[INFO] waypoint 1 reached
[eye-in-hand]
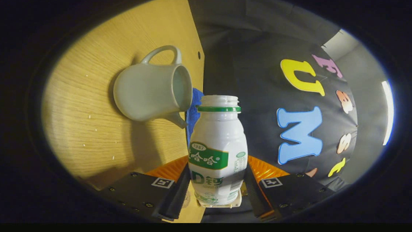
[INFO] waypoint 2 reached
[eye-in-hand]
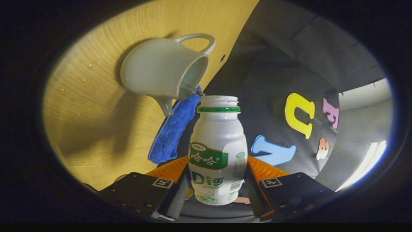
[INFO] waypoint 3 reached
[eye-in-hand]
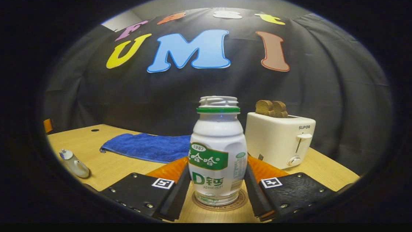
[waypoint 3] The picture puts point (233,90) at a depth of 486 millimeters.
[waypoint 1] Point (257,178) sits 82 millimeters from the camera.
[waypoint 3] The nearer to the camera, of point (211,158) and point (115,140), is point (211,158).
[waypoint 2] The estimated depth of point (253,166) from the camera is 103 millimeters.
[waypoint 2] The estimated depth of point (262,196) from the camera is 57 millimeters.
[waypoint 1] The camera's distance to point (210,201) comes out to 102 millimeters.
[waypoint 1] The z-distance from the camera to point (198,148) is 96 millimeters.
